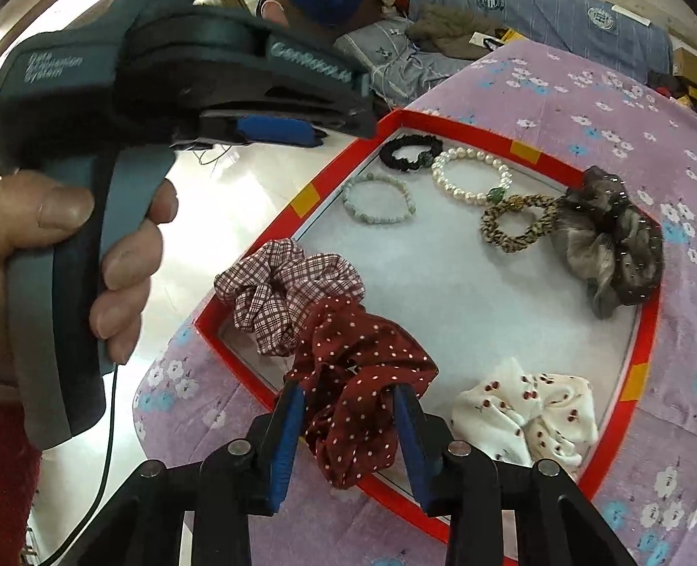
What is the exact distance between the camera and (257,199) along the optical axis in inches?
62.84

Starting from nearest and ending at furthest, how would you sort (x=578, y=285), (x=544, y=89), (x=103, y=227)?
(x=103, y=227), (x=578, y=285), (x=544, y=89)

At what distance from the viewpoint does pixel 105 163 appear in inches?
2.63

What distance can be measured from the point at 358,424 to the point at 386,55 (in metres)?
1.592

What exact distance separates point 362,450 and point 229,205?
1.792 meters

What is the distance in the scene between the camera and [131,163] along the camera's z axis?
0.075 m

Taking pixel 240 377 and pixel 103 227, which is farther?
pixel 240 377

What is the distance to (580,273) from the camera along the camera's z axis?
15.4 cm

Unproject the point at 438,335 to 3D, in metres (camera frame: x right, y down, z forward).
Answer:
(0.054, 0.031, 0.175)

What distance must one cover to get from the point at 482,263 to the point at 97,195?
0.673 feet

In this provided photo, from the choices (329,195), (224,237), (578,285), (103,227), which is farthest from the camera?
(224,237)

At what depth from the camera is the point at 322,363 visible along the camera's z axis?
0.377 ft

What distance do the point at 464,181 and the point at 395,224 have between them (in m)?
0.071

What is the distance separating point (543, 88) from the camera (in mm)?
293

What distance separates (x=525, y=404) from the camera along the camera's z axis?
0.363 feet

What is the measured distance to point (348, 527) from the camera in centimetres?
13.4

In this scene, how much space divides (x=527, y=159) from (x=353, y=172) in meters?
0.150

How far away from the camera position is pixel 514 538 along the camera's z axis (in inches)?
4.07

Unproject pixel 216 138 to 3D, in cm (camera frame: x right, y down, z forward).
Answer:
(-6.3, -7.1, 12.6)

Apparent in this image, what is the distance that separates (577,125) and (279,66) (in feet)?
1.180

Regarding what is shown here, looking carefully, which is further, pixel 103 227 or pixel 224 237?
pixel 224 237

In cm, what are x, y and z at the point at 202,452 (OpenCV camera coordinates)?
(-10.6, 12.0, 17.7)

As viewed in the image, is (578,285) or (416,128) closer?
(578,285)
